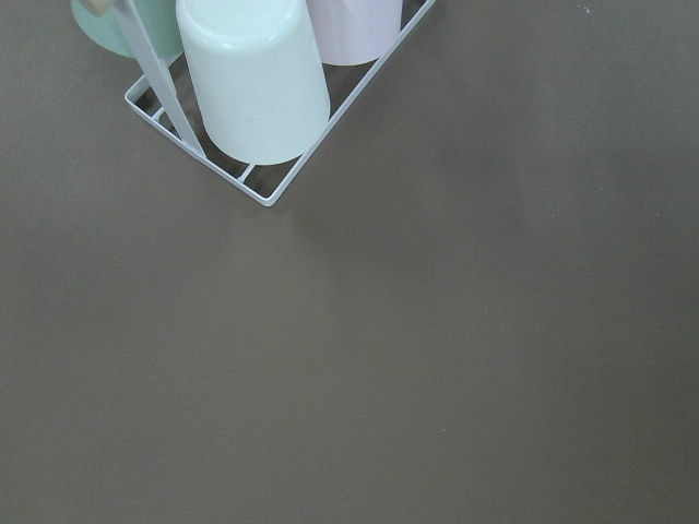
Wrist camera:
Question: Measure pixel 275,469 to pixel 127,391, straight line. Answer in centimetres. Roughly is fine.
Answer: Best guess: 11 centimetres.

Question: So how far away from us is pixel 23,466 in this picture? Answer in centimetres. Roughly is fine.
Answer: Around 32 centimetres.

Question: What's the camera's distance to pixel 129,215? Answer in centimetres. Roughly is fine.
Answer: The camera is 35 centimetres from pixel 129,215.

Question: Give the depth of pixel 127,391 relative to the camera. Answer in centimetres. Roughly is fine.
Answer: 33 centimetres from the camera.

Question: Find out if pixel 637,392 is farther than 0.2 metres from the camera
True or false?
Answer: True

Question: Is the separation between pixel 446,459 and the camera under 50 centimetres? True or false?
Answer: True

